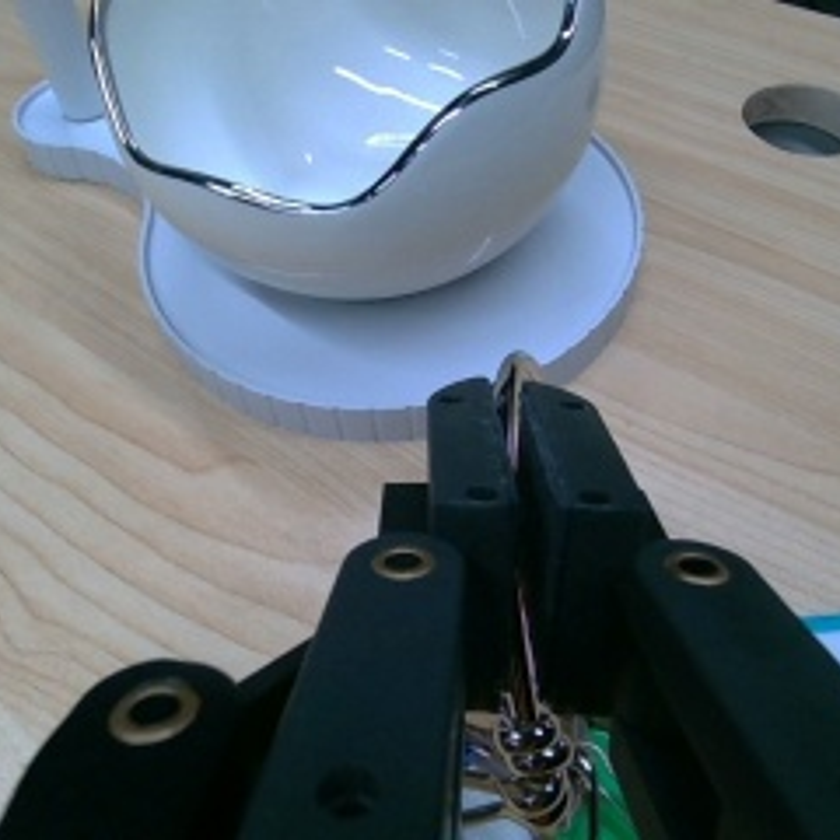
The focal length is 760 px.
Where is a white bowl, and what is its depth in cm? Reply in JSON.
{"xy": [355, 131], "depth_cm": 25.7}
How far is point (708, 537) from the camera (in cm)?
19.9
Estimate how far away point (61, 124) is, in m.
0.298
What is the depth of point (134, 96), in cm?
20.5
